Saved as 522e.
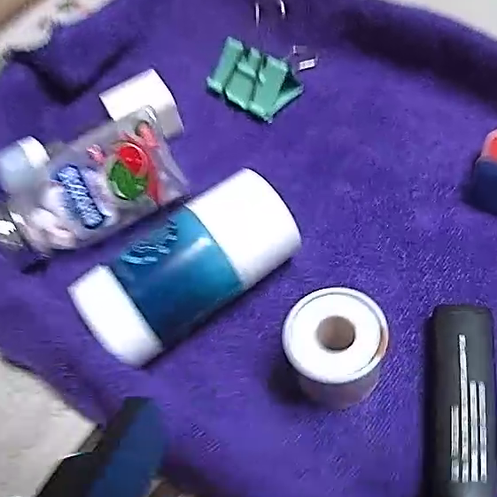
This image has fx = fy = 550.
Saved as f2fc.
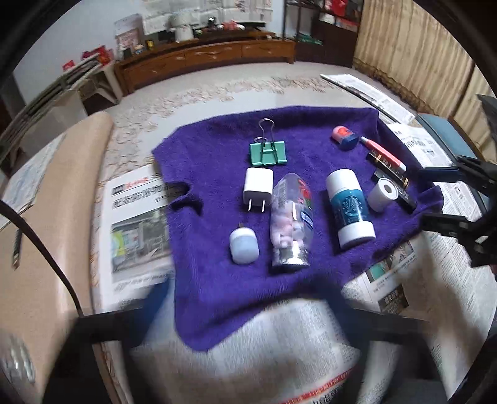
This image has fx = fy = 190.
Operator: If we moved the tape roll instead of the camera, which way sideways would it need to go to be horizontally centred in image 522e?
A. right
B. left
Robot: B.
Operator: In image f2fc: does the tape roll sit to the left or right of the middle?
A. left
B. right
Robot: B.
